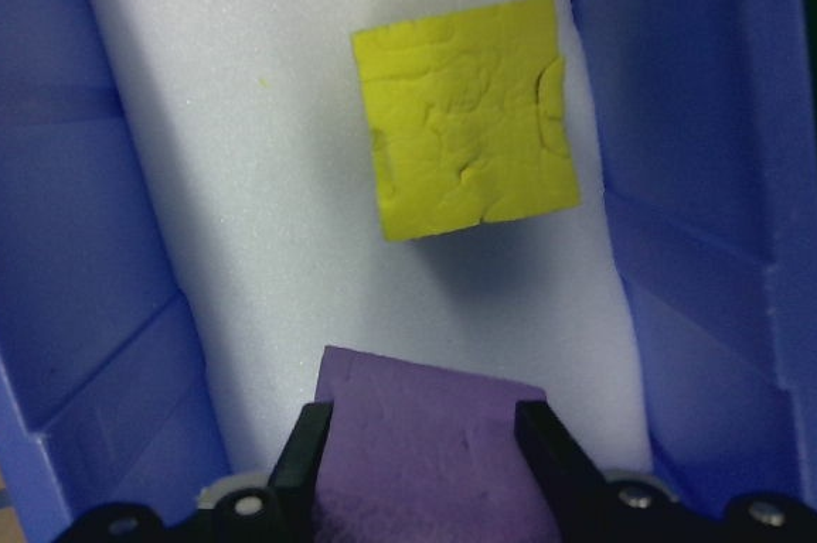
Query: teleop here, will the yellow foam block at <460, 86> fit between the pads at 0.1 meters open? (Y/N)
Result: Y.
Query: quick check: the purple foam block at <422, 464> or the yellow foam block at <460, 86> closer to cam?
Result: The purple foam block.
